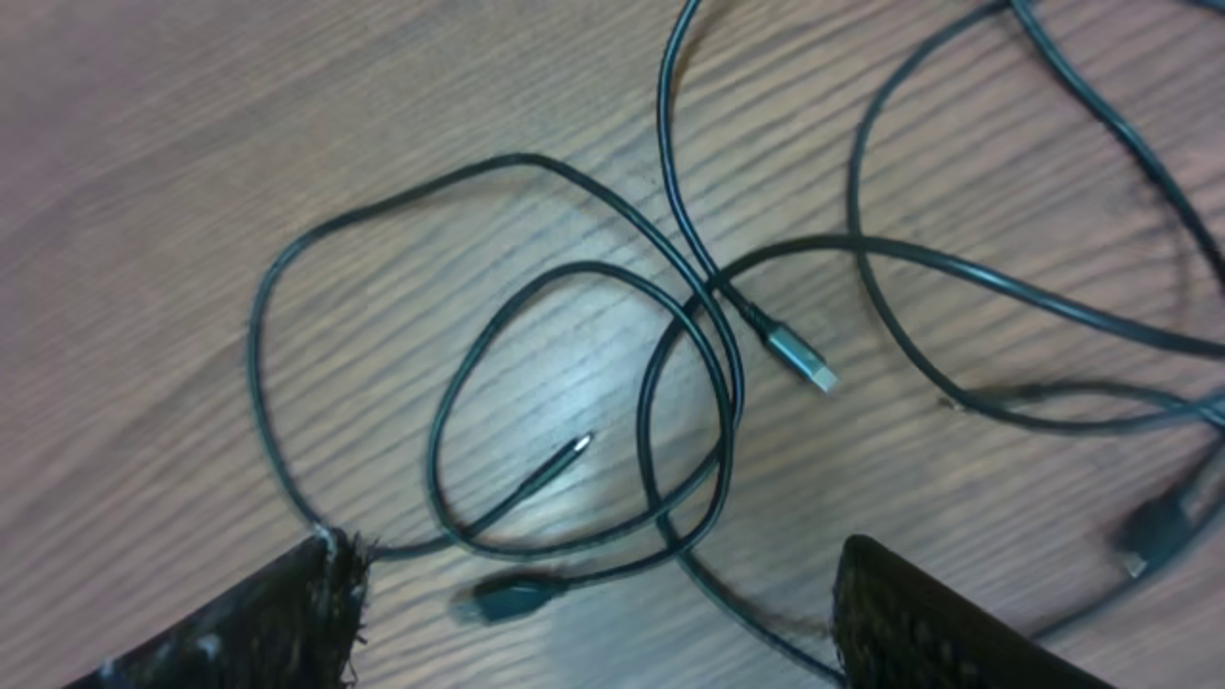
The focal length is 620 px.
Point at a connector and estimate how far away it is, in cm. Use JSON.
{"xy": [508, 596], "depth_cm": 24.6}
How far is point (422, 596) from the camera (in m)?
0.253
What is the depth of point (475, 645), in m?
0.250
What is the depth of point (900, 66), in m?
0.246
